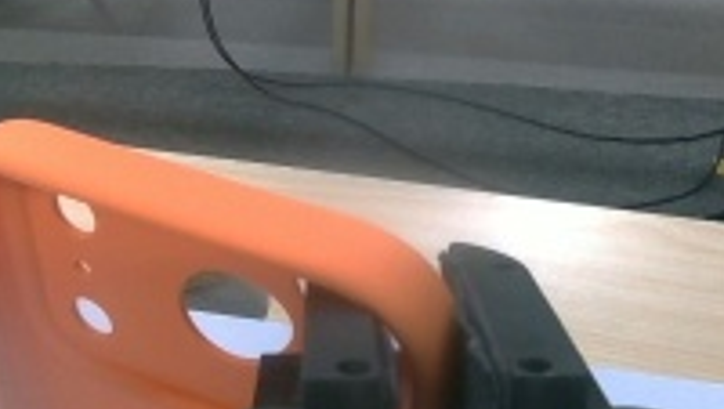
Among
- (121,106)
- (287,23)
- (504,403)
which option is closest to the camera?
(504,403)

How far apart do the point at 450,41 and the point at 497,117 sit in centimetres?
20.5

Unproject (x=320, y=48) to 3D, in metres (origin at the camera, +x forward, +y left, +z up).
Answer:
(1.644, 0.087, 0.318)

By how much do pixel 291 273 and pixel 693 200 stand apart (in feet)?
4.747

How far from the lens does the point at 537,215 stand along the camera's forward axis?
0.348 m

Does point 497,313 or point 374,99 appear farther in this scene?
point 374,99

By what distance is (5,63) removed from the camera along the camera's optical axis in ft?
5.246

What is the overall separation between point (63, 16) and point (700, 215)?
1.350 meters

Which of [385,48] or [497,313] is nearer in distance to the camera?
[497,313]

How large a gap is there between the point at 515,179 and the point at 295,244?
4.510 feet

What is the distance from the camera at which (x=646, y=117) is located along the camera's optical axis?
156.0 cm

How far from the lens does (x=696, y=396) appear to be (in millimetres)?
259

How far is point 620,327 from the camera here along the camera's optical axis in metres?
0.306

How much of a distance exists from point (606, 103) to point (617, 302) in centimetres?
135.3

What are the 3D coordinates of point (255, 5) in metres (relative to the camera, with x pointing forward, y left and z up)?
(1.722, 0.231, 0.426)

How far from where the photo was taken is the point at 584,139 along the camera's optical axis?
59.41 inches

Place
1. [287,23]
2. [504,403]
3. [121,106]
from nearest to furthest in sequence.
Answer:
[504,403], [121,106], [287,23]

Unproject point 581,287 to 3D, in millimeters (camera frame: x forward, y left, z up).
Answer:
(318, -88, -34)

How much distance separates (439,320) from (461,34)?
1605mm

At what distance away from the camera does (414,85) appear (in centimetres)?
159.9

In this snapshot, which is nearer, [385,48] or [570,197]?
[570,197]

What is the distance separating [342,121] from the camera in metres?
1.517

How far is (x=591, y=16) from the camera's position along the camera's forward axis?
1.675 meters
